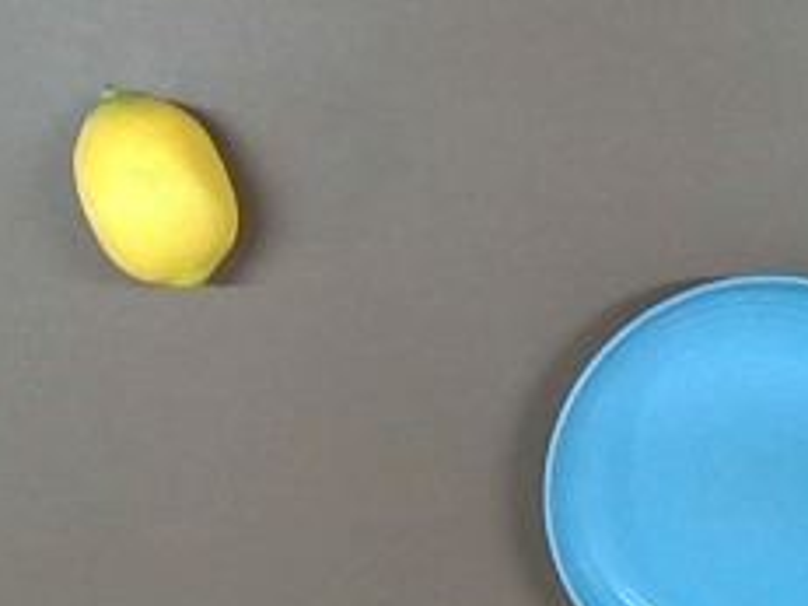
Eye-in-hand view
If a pan meant to centre the lemon went the right way but far too far, which edge of the view would the lemon drift toward, left or right?

right

Cutting the print down the middle and keeping only the right piece, would you still have most of the lemon?

no

